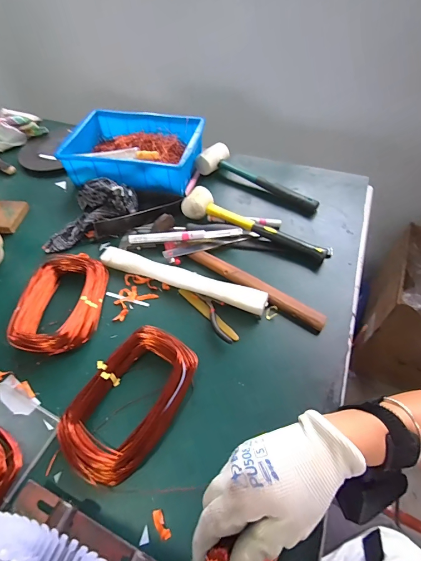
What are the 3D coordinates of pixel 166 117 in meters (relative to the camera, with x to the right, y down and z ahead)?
(-0.108, -0.392, 0.754)

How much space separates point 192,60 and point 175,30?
10.8 centimetres

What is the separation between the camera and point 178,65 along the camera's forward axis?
118.8 cm

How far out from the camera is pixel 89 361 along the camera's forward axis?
0.477 meters

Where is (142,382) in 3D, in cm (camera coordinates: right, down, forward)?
(-10.1, 14.8, 47.0)

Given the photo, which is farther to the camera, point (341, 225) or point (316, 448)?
point (341, 225)

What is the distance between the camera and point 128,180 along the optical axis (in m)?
0.685

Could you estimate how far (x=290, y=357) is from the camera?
1.569 ft

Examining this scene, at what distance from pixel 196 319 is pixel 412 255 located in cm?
88.6

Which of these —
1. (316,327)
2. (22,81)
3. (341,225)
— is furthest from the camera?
(22,81)

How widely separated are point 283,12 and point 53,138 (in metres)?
0.836

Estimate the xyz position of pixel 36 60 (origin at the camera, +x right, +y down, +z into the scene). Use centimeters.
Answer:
(-71.7, -90.4, 125.8)

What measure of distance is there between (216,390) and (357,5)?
1.194 meters

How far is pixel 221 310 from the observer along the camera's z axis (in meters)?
0.515

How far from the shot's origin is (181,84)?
123.7 cm

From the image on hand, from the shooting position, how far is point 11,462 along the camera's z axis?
380 mm

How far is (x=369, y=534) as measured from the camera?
46.8 centimetres

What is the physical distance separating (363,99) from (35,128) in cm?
121.2

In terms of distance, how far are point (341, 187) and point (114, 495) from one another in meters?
0.680

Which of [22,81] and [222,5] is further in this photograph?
[22,81]

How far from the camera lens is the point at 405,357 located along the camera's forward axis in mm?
1075

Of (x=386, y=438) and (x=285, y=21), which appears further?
(x=285, y=21)

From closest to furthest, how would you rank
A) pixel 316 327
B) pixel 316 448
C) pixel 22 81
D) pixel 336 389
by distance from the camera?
pixel 316 448 → pixel 336 389 → pixel 316 327 → pixel 22 81
